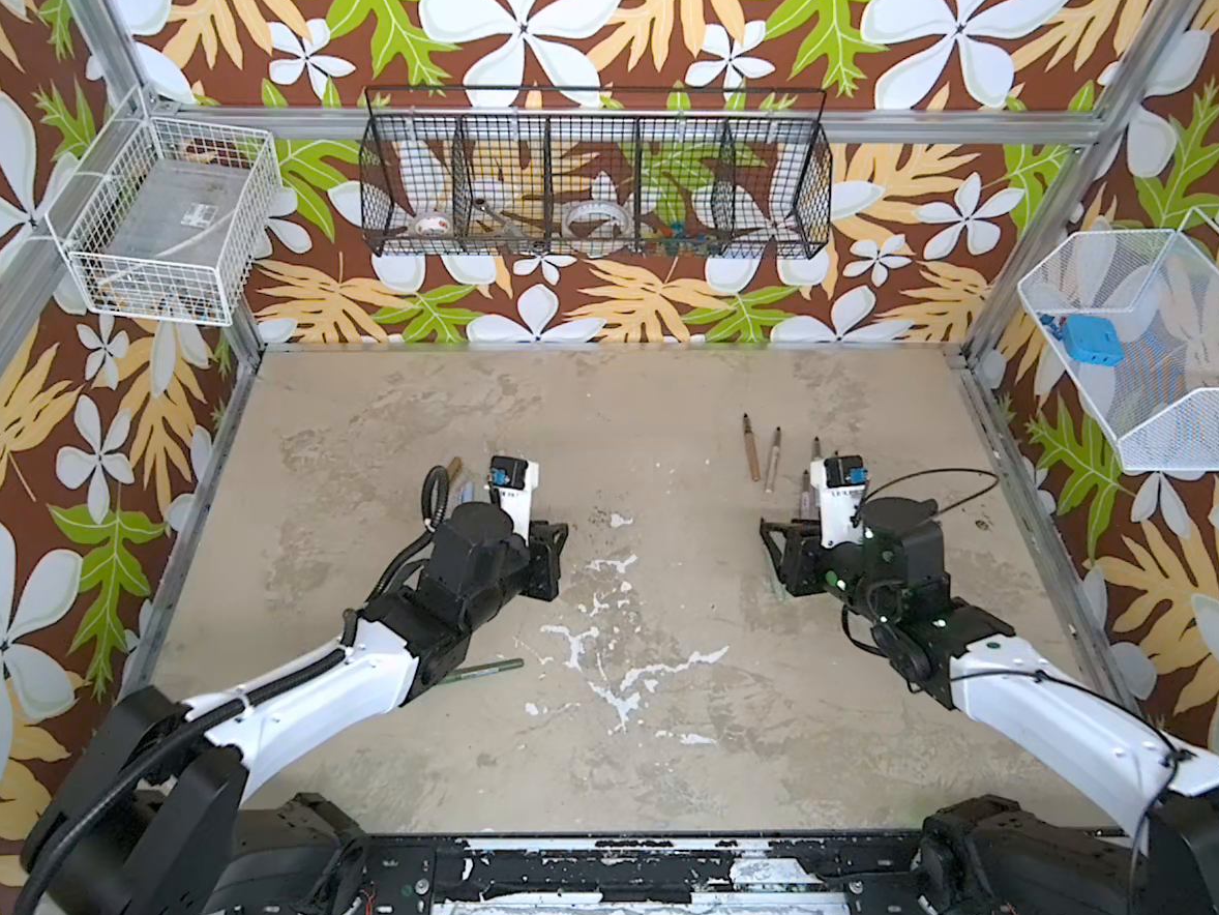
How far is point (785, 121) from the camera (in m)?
0.930
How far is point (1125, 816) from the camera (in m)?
0.475
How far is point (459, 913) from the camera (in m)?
0.742
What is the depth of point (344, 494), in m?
1.052
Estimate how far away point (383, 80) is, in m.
0.916
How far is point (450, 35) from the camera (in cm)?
87.8
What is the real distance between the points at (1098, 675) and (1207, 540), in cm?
21.7
